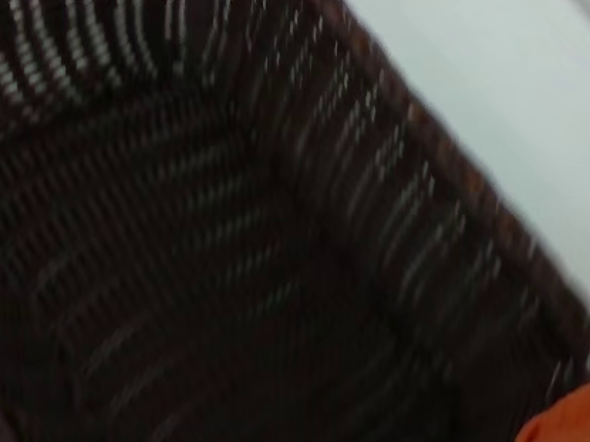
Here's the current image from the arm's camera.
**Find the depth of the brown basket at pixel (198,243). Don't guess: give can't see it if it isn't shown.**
In camera coordinates, the brown basket at pixel (198,243) has a depth of 40.9 cm.

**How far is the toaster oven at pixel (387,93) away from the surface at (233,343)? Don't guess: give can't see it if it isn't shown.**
can't see it

